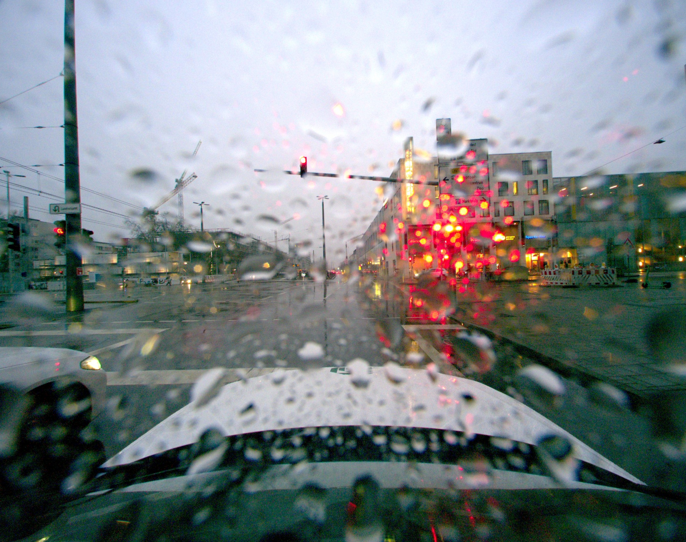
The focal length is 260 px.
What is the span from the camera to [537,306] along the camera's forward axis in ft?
28.6

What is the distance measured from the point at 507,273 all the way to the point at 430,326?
21.1 m

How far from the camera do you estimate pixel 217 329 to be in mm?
6732

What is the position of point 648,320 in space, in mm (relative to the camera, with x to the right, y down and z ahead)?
(7024, 1182, 5996)

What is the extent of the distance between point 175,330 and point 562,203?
202 ft

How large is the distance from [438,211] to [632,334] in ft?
23.3

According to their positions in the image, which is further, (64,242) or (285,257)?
(285,257)

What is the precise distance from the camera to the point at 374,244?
56.8 metres

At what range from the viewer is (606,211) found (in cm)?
4718

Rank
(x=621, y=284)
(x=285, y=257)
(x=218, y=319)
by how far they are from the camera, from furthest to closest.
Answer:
(x=285, y=257)
(x=621, y=284)
(x=218, y=319)

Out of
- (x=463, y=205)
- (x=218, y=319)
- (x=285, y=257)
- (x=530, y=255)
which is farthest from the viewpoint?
(x=530, y=255)

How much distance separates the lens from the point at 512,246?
47765 millimetres

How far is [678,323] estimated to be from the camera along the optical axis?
557 cm

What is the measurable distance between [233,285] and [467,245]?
132ft

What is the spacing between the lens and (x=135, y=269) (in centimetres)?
6662

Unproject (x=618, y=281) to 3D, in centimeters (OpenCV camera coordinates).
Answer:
(1532, 69, 1455)

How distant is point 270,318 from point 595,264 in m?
18.2

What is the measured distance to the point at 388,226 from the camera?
189 ft

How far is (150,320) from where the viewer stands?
7945 millimetres

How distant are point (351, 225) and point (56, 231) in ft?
160

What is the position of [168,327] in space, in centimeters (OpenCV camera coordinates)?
(-490, 157, 701)

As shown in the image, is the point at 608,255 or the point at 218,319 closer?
the point at 218,319
